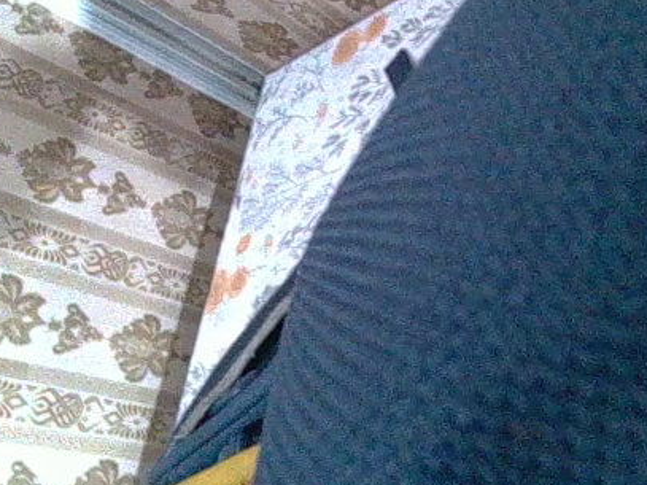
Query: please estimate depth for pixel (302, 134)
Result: approx. 59.4 cm
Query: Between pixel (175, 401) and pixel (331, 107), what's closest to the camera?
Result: pixel (331, 107)
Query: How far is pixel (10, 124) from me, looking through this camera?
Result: approx. 60.8 cm
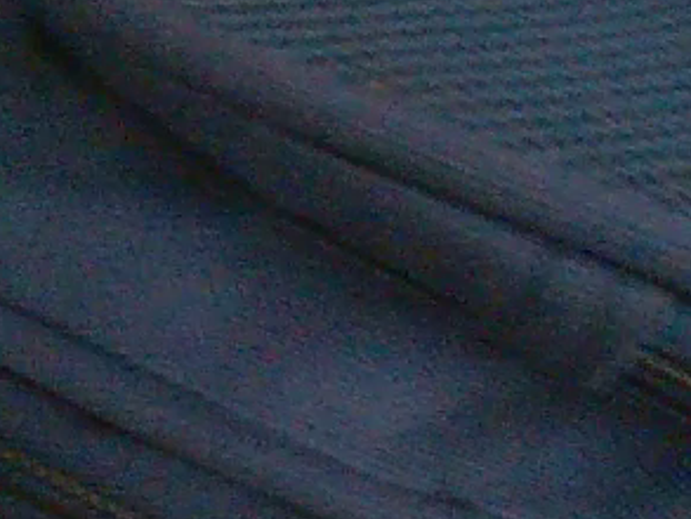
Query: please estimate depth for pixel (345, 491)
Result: approx. 8.1 cm
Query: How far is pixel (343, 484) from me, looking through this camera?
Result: approx. 8.1 cm
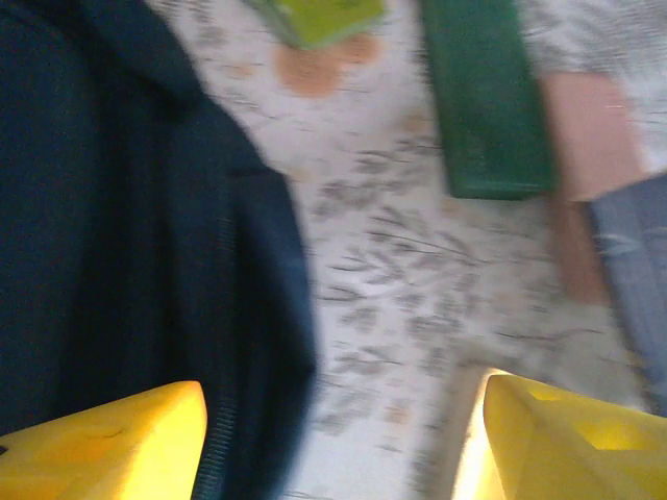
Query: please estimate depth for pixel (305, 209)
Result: approx. 23.9 cm
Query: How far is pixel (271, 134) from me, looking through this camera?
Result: approx. 24.6 cm
